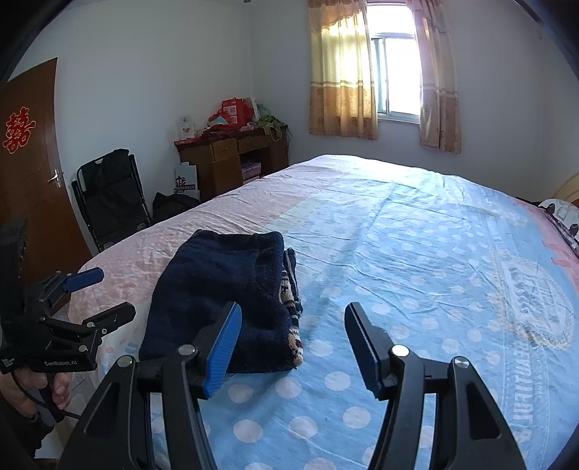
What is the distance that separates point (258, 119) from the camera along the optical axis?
2233mm

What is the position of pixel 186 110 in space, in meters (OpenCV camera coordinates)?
(-1.061, -1.401, 1.738)

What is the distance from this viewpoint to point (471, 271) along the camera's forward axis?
36.3 cm

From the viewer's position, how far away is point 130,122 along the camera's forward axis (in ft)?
4.369

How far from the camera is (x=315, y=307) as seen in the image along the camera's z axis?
337 mm

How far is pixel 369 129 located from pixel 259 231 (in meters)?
1.864

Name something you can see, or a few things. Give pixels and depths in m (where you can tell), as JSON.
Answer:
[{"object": "brown door", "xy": [29, 163]}, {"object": "sweater", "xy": [224, 282]}, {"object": "bed sheet", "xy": [416, 253], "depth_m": 0.438}, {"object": "black folding chair", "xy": [109, 195], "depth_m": 1.320}]

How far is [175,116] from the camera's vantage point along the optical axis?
1676 mm

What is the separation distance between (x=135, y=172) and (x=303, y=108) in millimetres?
1824

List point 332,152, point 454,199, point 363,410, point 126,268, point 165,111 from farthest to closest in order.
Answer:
point 332,152 → point 165,111 → point 454,199 → point 126,268 → point 363,410

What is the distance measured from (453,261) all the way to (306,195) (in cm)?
51.5

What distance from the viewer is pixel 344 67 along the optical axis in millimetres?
1584

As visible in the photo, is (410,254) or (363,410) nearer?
(363,410)

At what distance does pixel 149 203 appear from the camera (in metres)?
1.802

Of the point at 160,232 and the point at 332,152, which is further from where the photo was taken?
the point at 332,152

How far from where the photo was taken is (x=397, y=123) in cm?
166.6

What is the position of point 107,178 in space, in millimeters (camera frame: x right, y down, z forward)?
(-1496, -581, 1279)

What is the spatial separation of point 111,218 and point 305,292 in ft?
6.017
